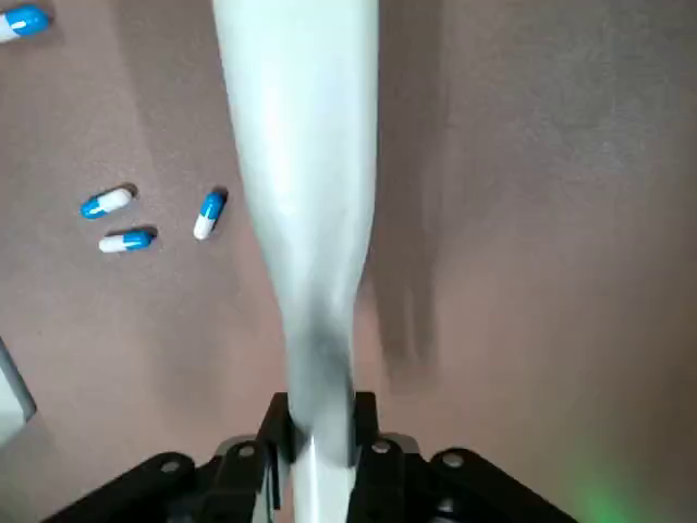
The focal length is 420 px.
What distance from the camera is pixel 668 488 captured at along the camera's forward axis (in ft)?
1.052

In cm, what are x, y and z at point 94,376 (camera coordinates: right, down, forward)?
(-13.2, 5.8, 21.6)

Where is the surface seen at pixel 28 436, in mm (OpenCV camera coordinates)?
(-178, 96, 232)

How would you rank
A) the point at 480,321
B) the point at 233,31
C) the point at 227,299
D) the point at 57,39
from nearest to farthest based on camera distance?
the point at 233,31
the point at 57,39
the point at 227,299
the point at 480,321

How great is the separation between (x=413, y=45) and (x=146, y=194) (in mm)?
120

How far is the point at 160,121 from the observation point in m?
0.159

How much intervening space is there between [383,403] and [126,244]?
0.161m

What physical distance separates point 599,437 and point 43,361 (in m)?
0.336

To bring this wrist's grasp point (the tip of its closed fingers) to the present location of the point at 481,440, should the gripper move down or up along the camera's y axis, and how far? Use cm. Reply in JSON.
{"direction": "down", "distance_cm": 6.0}

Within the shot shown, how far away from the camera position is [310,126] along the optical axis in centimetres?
10.9

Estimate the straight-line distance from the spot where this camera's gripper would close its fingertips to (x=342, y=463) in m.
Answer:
0.021

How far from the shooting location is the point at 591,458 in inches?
11.54

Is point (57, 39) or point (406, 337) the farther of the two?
point (406, 337)

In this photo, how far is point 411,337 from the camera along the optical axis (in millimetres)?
223

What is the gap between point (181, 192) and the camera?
0.568 ft

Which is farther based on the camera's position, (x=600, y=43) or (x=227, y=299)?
(x=227, y=299)

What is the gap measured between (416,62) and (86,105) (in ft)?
0.403

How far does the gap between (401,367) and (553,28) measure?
171 millimetres

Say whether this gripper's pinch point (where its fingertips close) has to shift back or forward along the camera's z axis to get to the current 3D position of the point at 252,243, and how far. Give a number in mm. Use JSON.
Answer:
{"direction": "forward", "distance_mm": 32}

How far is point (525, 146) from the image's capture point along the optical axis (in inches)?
6.96

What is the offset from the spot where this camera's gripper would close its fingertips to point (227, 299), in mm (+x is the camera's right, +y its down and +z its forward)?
(-50, -38, 45)

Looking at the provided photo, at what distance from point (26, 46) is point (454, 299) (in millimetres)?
200

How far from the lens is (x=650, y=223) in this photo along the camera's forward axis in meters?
0.201

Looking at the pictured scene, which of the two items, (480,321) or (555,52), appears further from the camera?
(480,321)

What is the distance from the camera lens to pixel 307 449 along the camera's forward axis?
0.137 meters

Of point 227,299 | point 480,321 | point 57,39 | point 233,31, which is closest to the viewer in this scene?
point 233,31

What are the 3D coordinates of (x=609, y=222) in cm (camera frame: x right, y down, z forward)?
(12.3, -1.9, 19.8)
